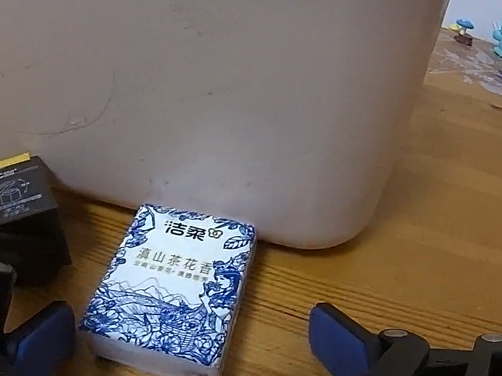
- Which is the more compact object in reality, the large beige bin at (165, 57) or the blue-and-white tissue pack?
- The blue-and-white tissue pack
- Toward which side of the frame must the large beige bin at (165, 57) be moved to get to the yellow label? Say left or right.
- Left
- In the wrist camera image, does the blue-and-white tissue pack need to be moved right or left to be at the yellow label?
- Left
